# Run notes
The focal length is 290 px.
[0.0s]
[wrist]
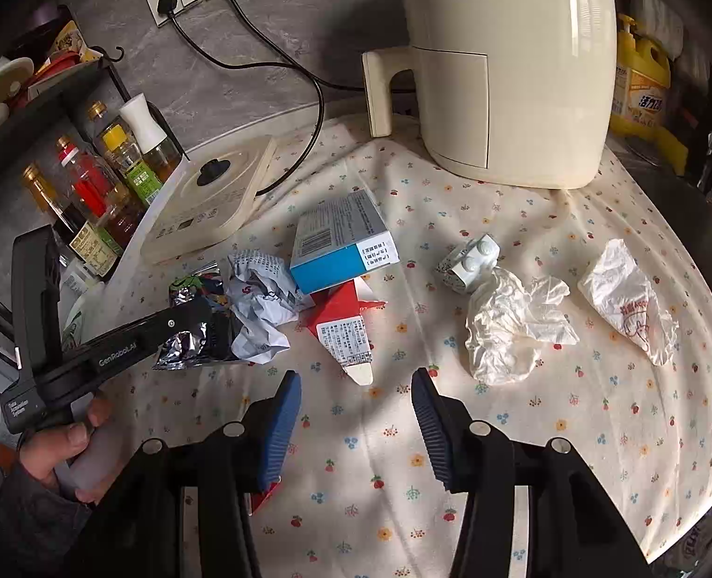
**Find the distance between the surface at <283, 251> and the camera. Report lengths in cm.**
around 25.7 centimeters

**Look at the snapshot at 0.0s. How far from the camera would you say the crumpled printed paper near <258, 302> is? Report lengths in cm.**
around 16.5 centimeters

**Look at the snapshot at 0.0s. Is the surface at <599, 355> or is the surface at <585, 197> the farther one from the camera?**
the surface at <585, 197>

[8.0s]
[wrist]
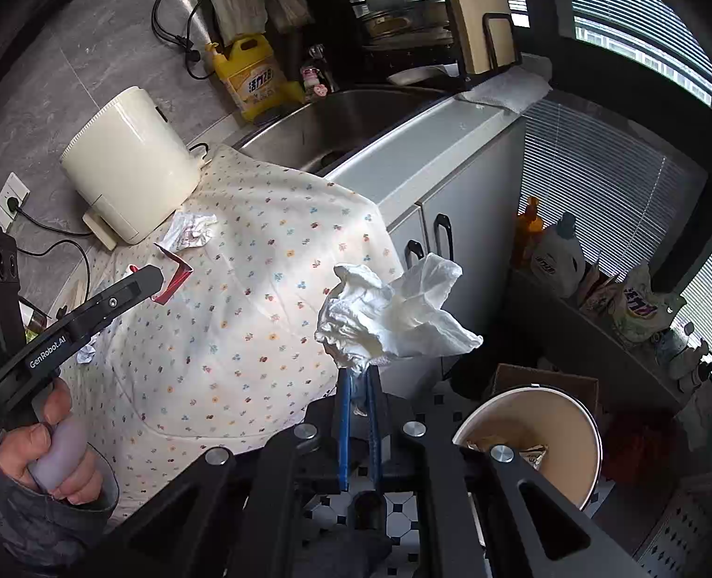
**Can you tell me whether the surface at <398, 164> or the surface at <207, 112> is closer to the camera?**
the surface at <398, 164>

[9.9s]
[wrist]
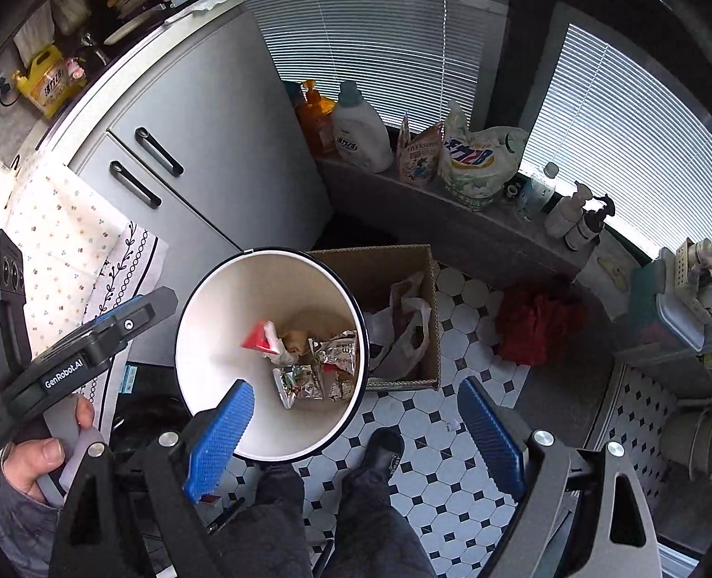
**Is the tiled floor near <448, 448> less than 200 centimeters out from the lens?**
yes

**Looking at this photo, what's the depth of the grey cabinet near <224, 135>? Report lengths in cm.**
around 43.8 centimeters

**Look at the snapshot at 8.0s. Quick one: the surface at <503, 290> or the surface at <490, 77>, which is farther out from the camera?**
the surface at <503, 290>

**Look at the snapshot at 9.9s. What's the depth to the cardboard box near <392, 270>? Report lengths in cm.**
around 66.8 centimeters

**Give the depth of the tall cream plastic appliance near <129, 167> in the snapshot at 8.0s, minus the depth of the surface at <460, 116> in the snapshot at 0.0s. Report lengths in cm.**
12.7 centimeters

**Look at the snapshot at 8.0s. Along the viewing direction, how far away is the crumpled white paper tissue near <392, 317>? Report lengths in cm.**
around 12.3 centimeters

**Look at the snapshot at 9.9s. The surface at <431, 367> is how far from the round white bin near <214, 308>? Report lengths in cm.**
around 39.8 centimeters

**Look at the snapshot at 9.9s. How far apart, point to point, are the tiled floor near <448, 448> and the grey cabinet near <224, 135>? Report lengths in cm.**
around 106.1 centimeters

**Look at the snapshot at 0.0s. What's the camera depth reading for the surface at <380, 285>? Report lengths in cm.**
around 20.8 centimeters

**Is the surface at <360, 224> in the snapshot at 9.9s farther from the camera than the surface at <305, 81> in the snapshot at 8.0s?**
yes

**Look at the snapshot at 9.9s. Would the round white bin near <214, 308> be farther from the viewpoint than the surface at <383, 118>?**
no

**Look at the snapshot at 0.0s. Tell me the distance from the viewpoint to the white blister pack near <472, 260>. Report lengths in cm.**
around 17.3 centimeters

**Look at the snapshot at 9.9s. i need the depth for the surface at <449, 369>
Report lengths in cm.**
around 90.3 centimeters

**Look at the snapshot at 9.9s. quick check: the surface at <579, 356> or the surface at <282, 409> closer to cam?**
the surface at <282, 409>

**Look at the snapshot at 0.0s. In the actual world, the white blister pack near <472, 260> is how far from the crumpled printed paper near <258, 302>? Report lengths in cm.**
around 13.5 centimeters

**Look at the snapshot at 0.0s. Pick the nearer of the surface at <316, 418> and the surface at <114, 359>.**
the surface at <114, 359>

